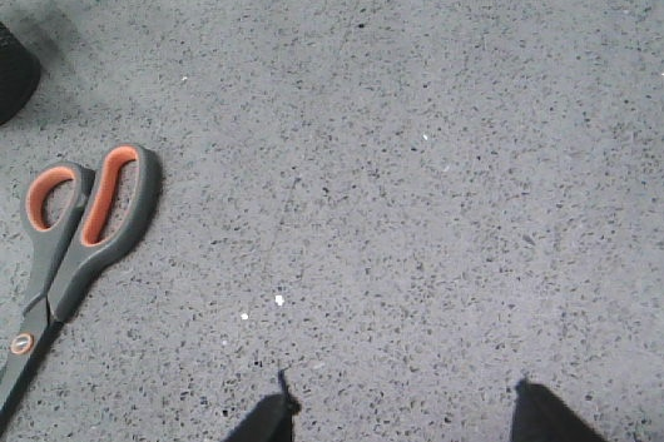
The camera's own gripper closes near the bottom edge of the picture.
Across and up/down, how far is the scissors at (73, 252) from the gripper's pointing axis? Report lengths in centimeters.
left by 16.5 cm / down by 3.2 cm

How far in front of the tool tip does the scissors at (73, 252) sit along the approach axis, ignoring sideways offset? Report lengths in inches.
approximately 7.8 in

